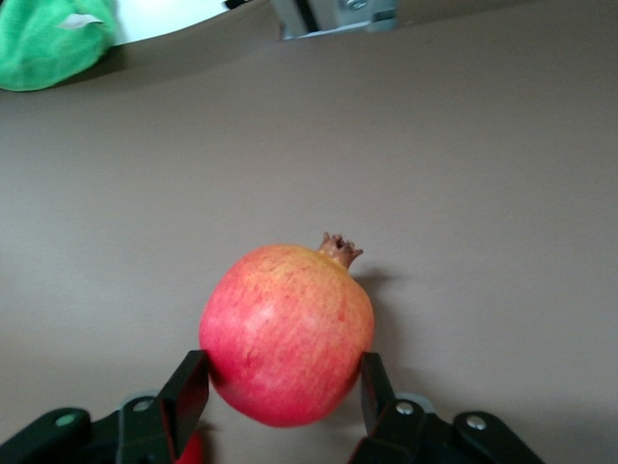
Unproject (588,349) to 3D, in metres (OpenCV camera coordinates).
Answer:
(0.124, 0.052, 0.165)

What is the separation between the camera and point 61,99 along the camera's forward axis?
36.7 cm

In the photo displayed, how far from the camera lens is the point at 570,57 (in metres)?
0.212

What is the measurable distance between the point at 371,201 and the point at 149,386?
0.178 meters

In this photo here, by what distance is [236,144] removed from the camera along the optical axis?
0.894 ft

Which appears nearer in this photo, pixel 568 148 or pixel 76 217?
pixel 568 148

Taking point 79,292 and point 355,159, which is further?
point 79,292

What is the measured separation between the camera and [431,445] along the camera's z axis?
103 millimetres

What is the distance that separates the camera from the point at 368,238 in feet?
0.711

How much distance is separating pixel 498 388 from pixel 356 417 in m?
0.069

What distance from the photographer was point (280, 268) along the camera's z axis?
0.485 feet

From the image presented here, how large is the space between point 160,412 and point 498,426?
97 millimetres

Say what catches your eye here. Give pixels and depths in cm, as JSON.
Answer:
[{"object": "pomegranate", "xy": [287, 333], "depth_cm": 13.2}]

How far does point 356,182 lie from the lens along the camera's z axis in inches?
9.09

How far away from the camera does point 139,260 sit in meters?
0.268

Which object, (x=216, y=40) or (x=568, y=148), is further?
(x=216, y=40)

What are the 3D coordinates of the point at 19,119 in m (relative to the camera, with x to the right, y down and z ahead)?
(-0.299, -0.117, 0.379)

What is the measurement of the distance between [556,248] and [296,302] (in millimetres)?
136
